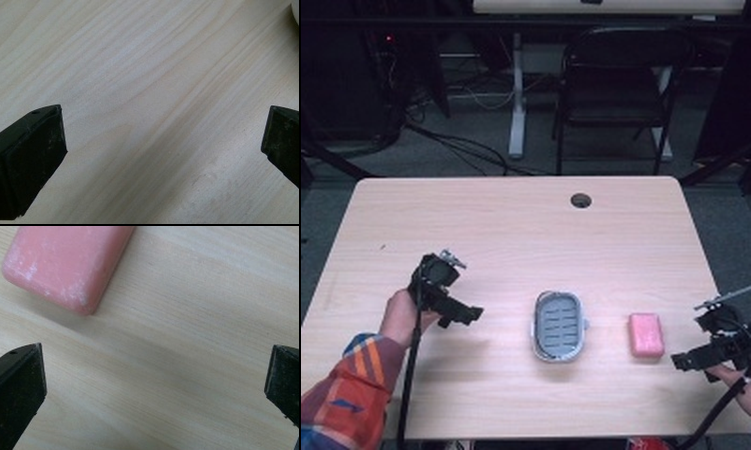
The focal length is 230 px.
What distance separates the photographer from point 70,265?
116mm

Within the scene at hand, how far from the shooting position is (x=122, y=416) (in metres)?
0.144

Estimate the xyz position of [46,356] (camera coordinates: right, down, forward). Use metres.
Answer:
(-0.066, 0.012, 0.144)

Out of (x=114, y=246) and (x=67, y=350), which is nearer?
(x=114, y=246)

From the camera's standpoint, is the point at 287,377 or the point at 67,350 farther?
the point at 67,350

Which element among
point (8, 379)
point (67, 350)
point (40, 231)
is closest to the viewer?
point (8, 379)

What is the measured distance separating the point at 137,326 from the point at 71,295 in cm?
4.7

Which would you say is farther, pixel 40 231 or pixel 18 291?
pixel 18 291

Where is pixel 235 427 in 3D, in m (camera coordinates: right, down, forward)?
(0.053, 0.055, 0.145)

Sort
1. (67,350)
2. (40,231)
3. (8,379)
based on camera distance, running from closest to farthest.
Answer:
1. (8,379)
2. (40,231)
3. (67,350)

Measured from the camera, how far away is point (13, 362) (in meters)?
0.072

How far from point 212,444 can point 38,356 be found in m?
0.117

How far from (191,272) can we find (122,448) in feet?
0.390

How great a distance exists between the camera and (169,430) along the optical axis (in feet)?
0.474

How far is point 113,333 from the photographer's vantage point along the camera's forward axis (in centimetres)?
14.5

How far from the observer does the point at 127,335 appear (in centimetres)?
14.5

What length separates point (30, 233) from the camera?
116mm

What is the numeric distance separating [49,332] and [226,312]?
0.113 metres

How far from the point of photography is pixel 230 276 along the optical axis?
0.482ft

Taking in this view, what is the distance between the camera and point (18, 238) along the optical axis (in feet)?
0.381

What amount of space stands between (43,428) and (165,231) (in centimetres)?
14.8

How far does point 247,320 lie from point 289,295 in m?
0.030

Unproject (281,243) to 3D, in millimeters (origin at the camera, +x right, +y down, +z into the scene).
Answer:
(82, -59, 148)
